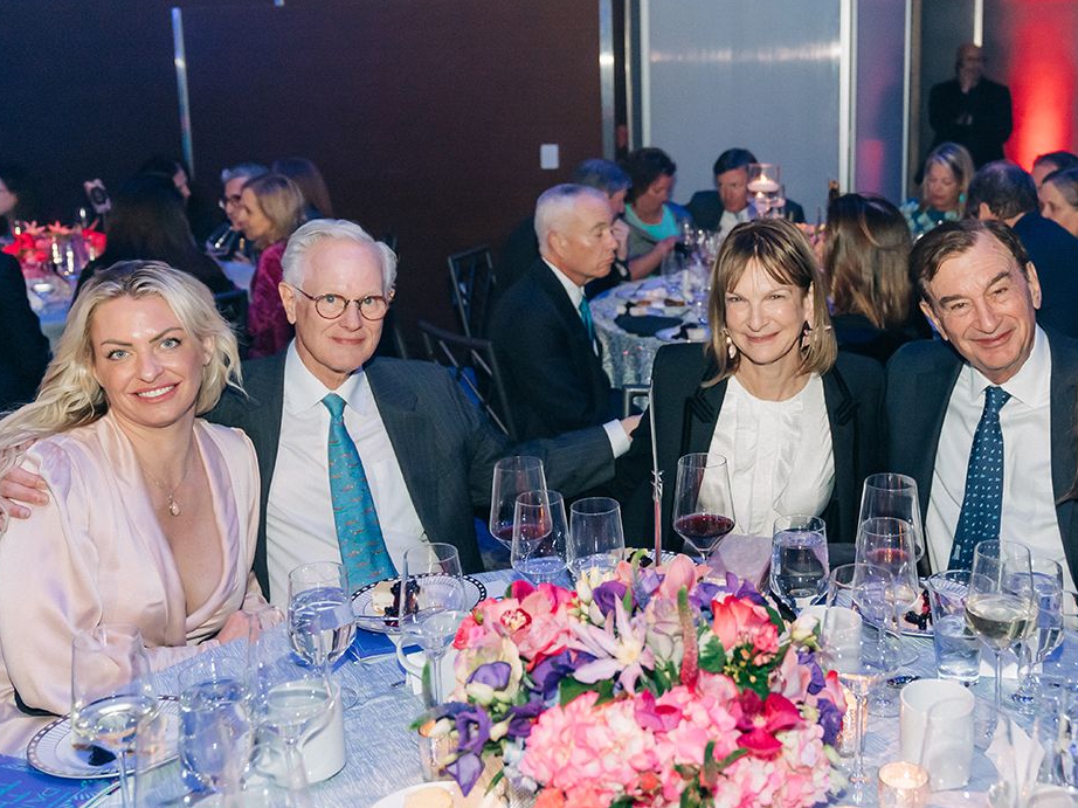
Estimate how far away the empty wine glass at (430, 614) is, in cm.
191.3
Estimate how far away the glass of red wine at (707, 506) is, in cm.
210.0
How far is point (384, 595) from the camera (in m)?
2.135
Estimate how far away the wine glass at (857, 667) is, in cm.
177.8
